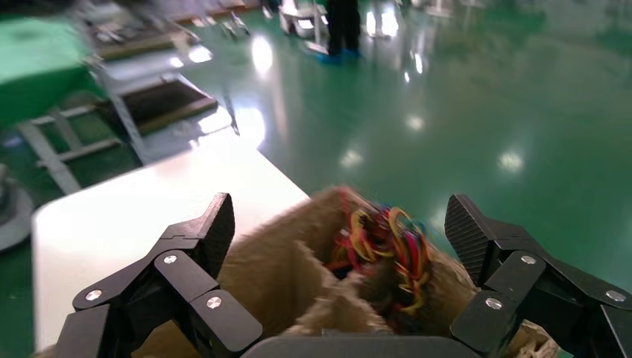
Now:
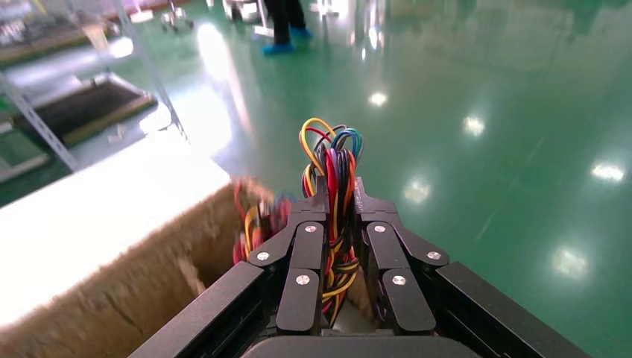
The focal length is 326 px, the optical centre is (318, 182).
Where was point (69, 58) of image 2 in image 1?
[154, 59]
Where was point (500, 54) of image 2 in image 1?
[547, 92]
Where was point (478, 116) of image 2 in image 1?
[517, 150]
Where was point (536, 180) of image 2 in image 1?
[571, 222]
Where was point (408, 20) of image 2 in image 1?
[456, 49]
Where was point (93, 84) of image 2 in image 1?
[163, 82]
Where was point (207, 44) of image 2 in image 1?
[259, 53]
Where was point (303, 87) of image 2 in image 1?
[348, 104]
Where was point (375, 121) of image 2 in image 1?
[415, 145]
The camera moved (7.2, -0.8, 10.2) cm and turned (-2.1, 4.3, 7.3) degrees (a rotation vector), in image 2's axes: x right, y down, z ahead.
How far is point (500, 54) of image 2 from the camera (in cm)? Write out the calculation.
In image 1: (547, 92)
Lens distortion: small
Without the rotation = (547, 92) rotated by (2.1, -4.3, -7.3) degrees = (501, 58)
Shift in y = 58 - 54 = 4 px, too small to triangulate
Depth by eye ≈ 244.0 cm
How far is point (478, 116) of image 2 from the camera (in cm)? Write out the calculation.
In image 1: (517, 150)
Lens distortion: small
Without the rotation = (517, 150) rotated by (2.1, -4.3, -7.3) degrees = (480, 117)
Shift in x = 480 - 478 = 2 px, too small to triangulate
Depth by eye ≈ 188.3 cm
